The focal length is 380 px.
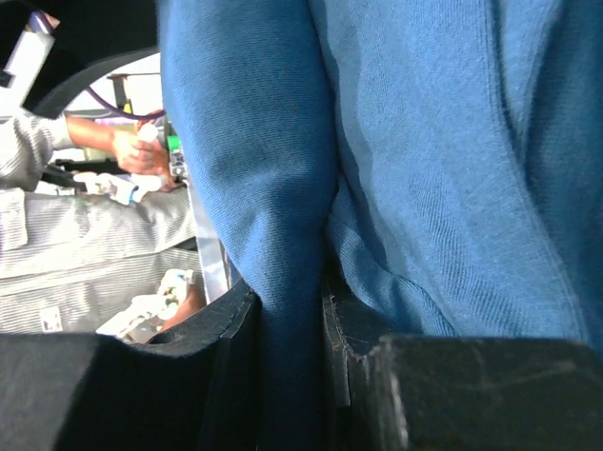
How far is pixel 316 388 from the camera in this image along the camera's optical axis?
0.359 feet

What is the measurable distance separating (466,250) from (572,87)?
0.037m

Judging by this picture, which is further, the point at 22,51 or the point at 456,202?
the point at 22,51

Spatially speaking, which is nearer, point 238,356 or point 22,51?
point 238,356

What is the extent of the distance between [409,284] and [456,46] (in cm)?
5.8

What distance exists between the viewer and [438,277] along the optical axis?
0.088m

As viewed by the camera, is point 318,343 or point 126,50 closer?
point 318,343

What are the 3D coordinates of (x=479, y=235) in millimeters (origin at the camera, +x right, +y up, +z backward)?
(38, -2, -78)

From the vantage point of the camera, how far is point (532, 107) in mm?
66

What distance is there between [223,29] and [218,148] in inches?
1.47

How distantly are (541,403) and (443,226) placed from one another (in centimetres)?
6.0

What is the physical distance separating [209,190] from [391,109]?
2.30 inches

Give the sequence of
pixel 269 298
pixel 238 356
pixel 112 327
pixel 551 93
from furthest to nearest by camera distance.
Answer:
pixel 112 327 → pixel 269 298 → pixel 238 356 → pixel 551 93

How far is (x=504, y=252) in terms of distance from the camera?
2.93 inches

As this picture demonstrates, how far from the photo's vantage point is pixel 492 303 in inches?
3.11

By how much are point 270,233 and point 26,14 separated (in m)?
0.183

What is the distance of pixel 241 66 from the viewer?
0.112m

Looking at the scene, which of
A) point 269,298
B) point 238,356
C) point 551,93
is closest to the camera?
point 551,93

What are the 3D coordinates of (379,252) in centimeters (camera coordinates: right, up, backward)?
(2.3, -0.8, -11.0)

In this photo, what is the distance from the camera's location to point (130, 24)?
0.191 meters

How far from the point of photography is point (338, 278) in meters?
0.120

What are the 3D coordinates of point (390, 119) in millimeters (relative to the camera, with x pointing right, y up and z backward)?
(23, 28, -97)

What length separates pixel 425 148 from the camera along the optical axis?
0.289 ft
